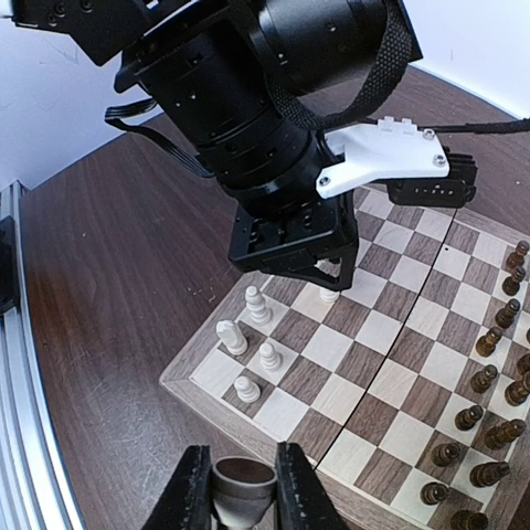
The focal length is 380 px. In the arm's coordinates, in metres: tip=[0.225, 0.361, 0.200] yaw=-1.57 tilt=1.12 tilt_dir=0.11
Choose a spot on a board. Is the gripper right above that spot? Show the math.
Board: pixel (518, 332)
Where the gripper would land: (242, 462)
Offset right in the picture: about 0.188 m
Offset up in the picture: about 0.088 m
Picture right, in the arm's axes = (cos(yaw), sin(yaw)) = (cos(-1.57), sin(-1.57)) = (0.001, -1.000)
Picture up, in the arm's axes = (-sin(yaw), cos(yaw)) = (1.000, 0.001)
Move = offset right * picture right + offset up * picture up = 0.188 * (0.001, -1.000) + 0.088 * (1.000, 0.001) = (0.088, -0.188) m
Goal = tip + move = (0.225, 0.361) + (0.088, -0.188) = (0.313, 0.173) m
Length of the move = sqrt(0.088^2 + (-0.188)^2) = 0.208 m
Lined up (within 0.02 m)? 0.208 >= 0.02, so no
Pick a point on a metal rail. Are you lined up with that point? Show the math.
Metal rail: pixel (0, 387)
Where the gripper would land: (242, 462)
Offset right in the picture: about -0.320 m
Offset up in the picture: about 0.099 m
Picture right, in the arm's axes = (cos(yaw), sin(yaw)) = (cos(-1.57), sin(-1.57)) = (0.001, -1.000)
Picture up, in the arm's axes = (-sin(yaw), cos(yaw)) = (1.000, 0.001)
Move = offset right * picture right + offset up * picture up = -0.320 * (0.001, -1.000) + 0.099 * (1.000, 0.001) = (0.099, 0.320) m
Goal = tip + move = (0.225, 0.361) + (0.099, 0.320) = (0.324, 0.681) m
Length of the move = sqrt(0.099^2 + 0.320^2) = 0.335 m
Lined up (within 0.02 m)? 0.335 >= 0.02, so no
